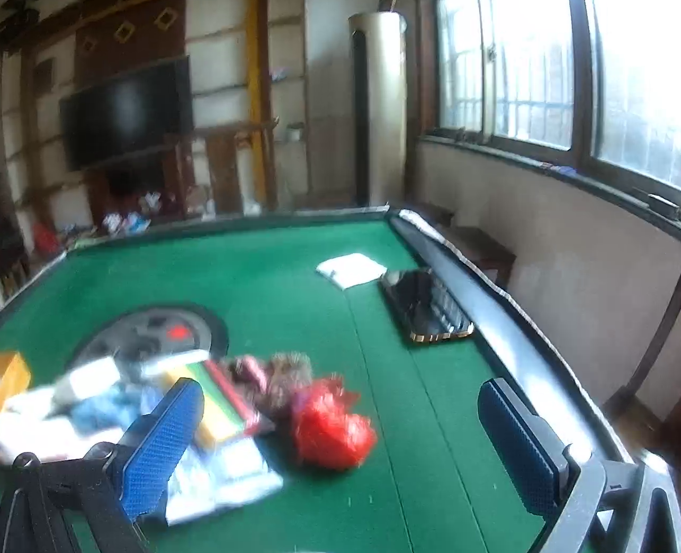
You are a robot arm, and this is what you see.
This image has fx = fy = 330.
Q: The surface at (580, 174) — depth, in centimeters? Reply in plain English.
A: 86.0 cm.
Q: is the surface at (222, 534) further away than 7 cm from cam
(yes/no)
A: yes
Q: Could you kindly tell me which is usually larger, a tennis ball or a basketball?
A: A basketball.
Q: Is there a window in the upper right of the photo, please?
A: Yes, there is.
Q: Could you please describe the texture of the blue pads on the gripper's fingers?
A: The blue pads have a fine, mesh-like texture of small dots.
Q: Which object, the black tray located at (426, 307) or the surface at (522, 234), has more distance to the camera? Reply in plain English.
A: The surface at (522, 234).
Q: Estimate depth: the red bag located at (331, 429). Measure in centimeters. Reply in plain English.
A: That's 20.2 cm.
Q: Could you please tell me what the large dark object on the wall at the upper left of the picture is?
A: It is a flat-screen television.
